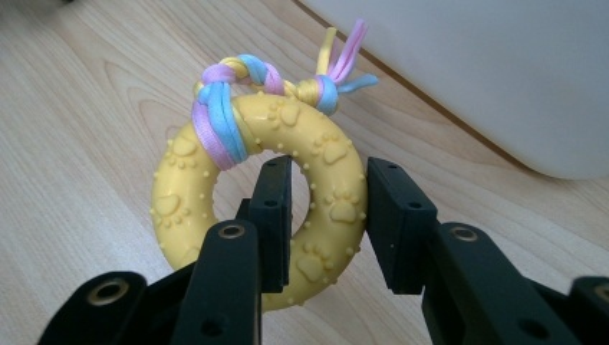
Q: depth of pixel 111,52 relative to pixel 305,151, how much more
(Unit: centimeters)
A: approximately 12.3 cm
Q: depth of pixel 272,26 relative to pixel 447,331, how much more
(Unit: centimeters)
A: approximately 15.7 cm
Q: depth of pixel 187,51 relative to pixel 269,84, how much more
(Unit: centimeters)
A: approximately 8.4 cm
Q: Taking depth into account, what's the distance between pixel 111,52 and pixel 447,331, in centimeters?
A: approximately 25.6 cm
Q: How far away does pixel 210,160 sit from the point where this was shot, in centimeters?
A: approximately 9.8 cm
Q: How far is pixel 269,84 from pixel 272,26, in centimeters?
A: approximately 11.1 cm
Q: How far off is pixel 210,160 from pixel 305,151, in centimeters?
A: approximately 3.0 cm
